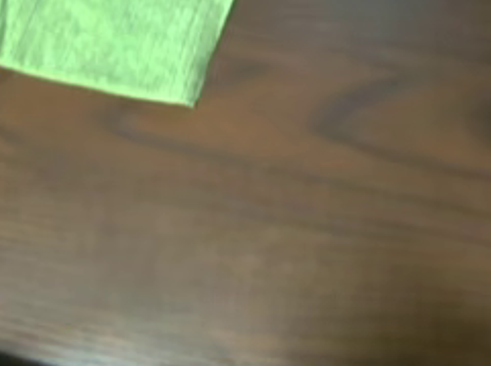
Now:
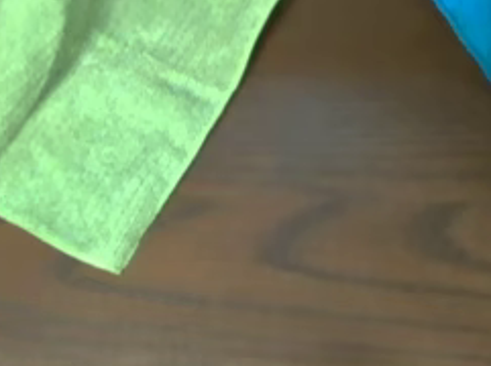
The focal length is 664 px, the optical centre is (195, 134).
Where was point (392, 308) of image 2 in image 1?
[445, 192]
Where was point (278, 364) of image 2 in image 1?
[318, 236]
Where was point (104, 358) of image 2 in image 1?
[142, 211]
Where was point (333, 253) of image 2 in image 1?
[390, 130]
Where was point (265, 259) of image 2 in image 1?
[318, 129]
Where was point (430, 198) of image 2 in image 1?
out of view
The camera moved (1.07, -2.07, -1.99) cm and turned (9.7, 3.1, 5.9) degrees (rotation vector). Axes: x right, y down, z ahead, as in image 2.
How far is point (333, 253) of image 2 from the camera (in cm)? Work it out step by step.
Same point in image 1: (390, 130)
Lens distortion: small
Corrected for the turn = (390, 130) rotated by (-9.7, -3.1, -5.9) degrees = (358, 224)
Disparity in y = 224 - 253 = -29 px
Pixels from centre = 224 - 134 = 90 px
Depth = (focal length * move down - pixels from centre * move ahead) / disparity = (664 * (-2.07) - 90 * (-1.99)) / (-29) = (-1374.48 - (-179.1)) / (-29) = -1195.38 / (-29) = 41.2 cm
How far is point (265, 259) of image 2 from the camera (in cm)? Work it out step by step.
Same point in image 1: (318, 129)
Lens distortion: small
Corrected for the turn = (318, 129) rotated by (-9.7, -3.1, -5.9) degrees = (287, 231)
Disparity in y = 231 - 259 = -28 px
Pixels from centre = 231 - 134 = 97 px
Depth = (focal length * move down - pixels from centre * move ahead) / disparity = (664 * (-2.07) - 97 * (-1.99)) / (-28) = (-1374.48 - (-193.03)) / (-28) = -1181.45 / (-28) = 42.2 cm
